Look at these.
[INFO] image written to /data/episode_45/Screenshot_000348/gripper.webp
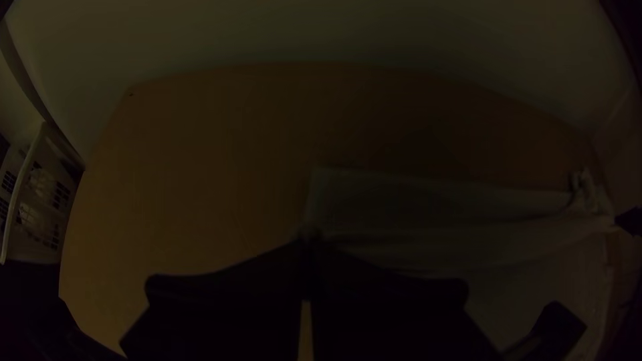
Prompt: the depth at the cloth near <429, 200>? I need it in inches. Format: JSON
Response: {"answer_in": 6.5}

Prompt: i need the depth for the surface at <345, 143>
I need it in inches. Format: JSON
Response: {"answer_in": 8.4}

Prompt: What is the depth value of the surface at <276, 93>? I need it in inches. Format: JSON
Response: {"answer_in": 9.8}

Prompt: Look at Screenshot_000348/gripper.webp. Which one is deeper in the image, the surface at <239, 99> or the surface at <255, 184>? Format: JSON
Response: {"answer": "surface at <239, 99>"}

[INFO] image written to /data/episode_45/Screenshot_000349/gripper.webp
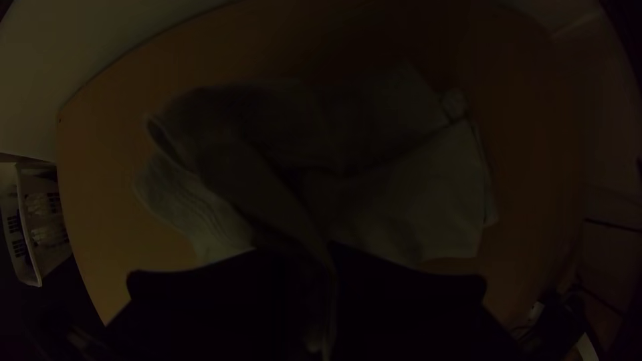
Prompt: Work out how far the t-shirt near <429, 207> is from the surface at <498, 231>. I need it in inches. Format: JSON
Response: {"answer_in": 7.5}

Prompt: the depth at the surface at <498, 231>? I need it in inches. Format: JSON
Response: {"answer_in": 10.0}

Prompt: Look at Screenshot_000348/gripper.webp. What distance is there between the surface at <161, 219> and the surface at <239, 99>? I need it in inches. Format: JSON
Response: {"answer_in": 6.2}

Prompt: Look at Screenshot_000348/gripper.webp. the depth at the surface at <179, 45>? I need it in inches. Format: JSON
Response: {"answer_in": 9.6}

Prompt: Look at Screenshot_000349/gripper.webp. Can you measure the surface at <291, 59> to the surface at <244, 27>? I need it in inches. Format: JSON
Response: {"answer_in": 3.5}

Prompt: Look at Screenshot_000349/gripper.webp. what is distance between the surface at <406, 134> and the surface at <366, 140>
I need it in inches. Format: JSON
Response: {"answer_in": 1.6}

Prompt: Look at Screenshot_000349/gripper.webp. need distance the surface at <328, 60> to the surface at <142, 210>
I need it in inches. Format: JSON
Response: {"answer_in": 12.3}

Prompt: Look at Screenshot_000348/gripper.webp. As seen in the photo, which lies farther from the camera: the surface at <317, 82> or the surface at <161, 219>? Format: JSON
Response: {"answer": "surface at <317, 82>"}

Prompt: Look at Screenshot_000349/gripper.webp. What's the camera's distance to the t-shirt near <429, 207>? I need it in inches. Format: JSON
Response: {"answer_in": 7.8}

